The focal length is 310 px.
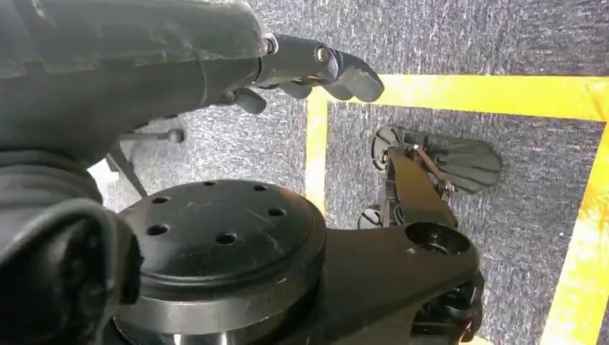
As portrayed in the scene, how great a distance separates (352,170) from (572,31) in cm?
54.1

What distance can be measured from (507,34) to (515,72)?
8.0cm

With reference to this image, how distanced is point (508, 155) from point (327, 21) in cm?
54.5

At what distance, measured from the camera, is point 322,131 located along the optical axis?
926 mm

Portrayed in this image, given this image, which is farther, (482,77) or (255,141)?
(255,141)

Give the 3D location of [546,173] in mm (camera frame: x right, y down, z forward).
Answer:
(498, -2, 633)

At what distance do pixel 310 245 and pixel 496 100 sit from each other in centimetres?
66.1

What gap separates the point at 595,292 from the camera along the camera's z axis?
62.9 cm

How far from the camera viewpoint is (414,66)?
732mm

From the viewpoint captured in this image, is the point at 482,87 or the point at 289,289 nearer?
the point at 289,289

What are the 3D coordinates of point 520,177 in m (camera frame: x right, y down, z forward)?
(0.462, 0.007, 0.658)

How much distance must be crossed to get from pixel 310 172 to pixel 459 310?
75.5 cm

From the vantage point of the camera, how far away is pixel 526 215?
0.67 meters

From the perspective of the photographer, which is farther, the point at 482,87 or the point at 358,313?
the point at 482,87

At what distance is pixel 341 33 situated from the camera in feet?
2.65

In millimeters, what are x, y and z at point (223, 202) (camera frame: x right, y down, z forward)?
(-50, 17, 194)

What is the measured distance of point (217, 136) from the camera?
121.9cm

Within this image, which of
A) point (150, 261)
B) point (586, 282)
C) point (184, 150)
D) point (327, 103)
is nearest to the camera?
point (150, 261)

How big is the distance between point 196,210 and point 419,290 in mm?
159

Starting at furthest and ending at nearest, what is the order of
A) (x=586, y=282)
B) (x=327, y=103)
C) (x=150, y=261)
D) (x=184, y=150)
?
1. (x=184, y=150)
2. (x=327, y=103)
3. (x=586, y=282)
4. (x=150, y=261)

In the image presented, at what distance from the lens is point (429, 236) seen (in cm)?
30.6

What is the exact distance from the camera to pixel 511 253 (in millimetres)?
691

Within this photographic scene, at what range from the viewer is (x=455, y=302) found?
251 millimetres
